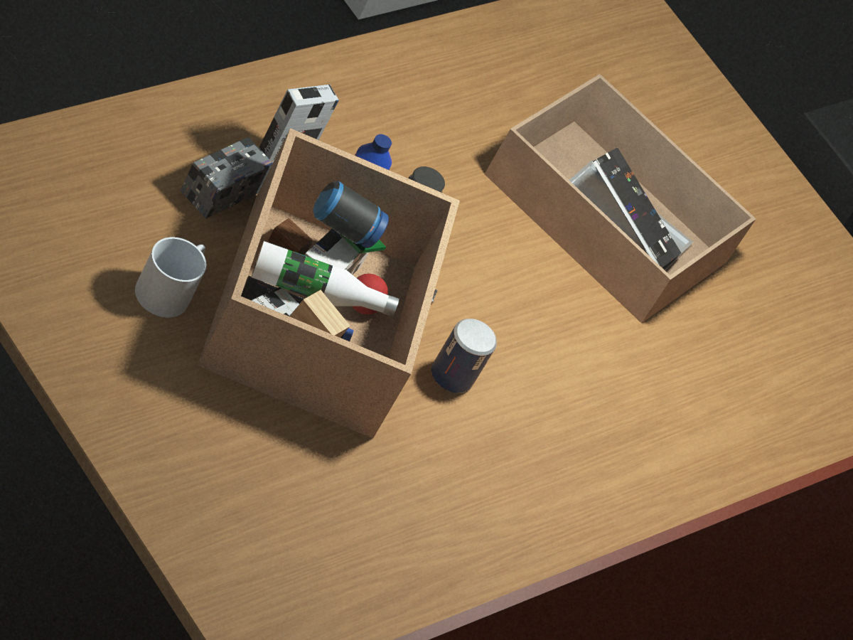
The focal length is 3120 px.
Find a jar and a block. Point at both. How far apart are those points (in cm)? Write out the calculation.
Jar: at (350, 214), depth ≈ 495.3 cm
Block: at (291, 237), depth ≈ 506.1 cm
Difference across the image ≈ 10.5 cm
Depth difference = 506.1 - 495.3 = 10.8 cm
Straight-line distance = √(difference across the image² + depth difference²) = √(10.5² + 10.8²) = 15.1 cm
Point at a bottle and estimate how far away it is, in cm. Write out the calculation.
Pixel: (317, 279)
Edges: (257, 259), (396, 307)
Size in pixels = √((396 - 257)² + (307 - 259)²) = 147 px
Actual size ≈ 23.2 cm
Distance from the camera = focal length × actual size / size in pixels = 3120 × 23.2 / 147 = 492.4 cm
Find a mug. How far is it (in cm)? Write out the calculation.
Pixel: (170, 276)
Edges: (153, 314), (187, 241)
Size in pixels = √((187 - 153)² + (314 - 241)²) = 81 px
Actual size ≈ 12.7 cm
Distance from the camera = focal length × actual size / size in pixels = 3120 × 12.7 / 81 = 489.2 cm
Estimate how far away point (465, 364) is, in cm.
497.5
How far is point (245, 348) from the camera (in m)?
4.823
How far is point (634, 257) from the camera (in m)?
5.237
